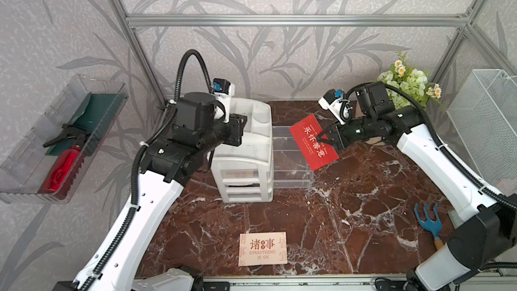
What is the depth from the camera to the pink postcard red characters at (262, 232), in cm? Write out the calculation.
True span ≈ 14.5 cm
Edge pixels: (239, 233), (286, 231)
Span in the image = sqrt((286 - 239)^2 + (233 - 231)^2) = 47 px
Focal length ≈ 280 px
Distance = focal length * true span / span in the image = 280 * 14.5 / 47 = 86.4 cm
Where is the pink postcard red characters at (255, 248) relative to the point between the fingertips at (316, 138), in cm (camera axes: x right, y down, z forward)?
-17.6, 33.9, 6.3
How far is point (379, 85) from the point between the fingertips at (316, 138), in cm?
23.5
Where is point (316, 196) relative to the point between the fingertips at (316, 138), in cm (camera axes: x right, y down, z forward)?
2.2, 20.9, 17.7
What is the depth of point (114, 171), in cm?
93.2
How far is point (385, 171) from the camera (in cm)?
100.9
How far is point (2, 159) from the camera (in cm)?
56.2
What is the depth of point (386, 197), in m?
0.941
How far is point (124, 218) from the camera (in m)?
0.416
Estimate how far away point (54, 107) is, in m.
0.682
